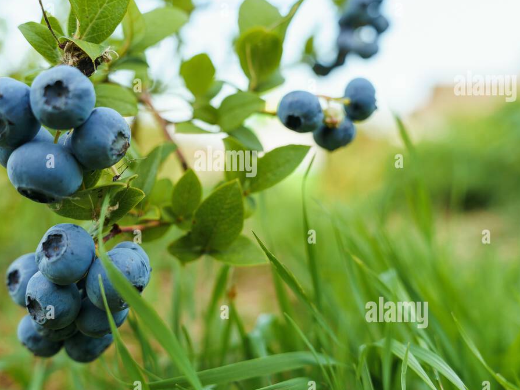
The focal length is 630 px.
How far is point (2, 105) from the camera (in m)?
0.13
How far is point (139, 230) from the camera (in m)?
0.17
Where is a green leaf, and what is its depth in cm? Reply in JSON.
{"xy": [154, 323], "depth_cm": 13.7}
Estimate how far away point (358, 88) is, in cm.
18.5
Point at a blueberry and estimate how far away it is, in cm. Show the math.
Location: (44, 171)
Edges: (8, 162), (81, 181)
Size in the image = sqrt((81 - 8)**2 + (181 - 162)**2) = 75 px
Actual size ~ 1.6 cm
Distance from the camera = focal length * actual size / size in the image = 630 * 1.6 / 75 = 13.4 cm
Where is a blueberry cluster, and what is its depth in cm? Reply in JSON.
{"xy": [36, 144], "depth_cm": 13.5}
